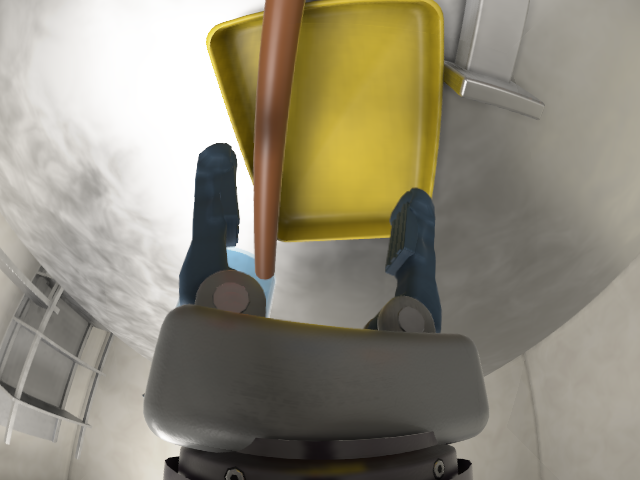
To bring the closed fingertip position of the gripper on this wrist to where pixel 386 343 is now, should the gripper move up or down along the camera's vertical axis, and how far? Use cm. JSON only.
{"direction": "down", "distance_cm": 4.6}

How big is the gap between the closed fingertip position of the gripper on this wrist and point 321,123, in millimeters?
51

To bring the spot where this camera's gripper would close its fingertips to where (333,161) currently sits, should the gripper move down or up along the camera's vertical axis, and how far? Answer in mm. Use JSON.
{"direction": "up", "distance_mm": 24}

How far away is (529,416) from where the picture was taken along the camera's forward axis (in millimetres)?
2348

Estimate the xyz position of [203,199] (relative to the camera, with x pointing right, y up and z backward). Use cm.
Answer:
(-3.9, 1.4, -8.7)

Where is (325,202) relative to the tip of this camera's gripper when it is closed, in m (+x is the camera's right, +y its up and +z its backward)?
(0.004, 0.001, -0.074)

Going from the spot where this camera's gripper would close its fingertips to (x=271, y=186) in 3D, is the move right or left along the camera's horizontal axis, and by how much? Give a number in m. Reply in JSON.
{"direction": "left", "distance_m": 0.026}

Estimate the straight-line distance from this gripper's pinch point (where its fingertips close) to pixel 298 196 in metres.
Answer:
0.074

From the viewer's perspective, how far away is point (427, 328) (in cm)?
7.4

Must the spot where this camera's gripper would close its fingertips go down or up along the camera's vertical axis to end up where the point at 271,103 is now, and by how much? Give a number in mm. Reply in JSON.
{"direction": "up", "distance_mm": 34}

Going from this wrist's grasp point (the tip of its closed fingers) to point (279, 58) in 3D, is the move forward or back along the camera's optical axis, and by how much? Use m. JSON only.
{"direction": "back", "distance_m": 0.026}

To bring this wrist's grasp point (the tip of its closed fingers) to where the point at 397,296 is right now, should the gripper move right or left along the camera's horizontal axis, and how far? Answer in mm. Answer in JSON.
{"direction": "right", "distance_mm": 25}

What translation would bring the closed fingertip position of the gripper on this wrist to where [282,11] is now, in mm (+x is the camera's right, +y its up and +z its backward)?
(-14, 61, 42)

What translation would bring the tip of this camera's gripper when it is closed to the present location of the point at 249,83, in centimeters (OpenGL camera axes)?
(-3.9, 6.1, -1.3)

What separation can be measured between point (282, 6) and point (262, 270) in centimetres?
16.9

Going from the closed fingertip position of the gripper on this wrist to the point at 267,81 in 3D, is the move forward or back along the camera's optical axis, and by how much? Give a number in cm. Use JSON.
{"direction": "back", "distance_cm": 1.9}

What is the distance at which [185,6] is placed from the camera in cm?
9.8

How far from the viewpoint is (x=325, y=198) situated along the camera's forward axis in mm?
192
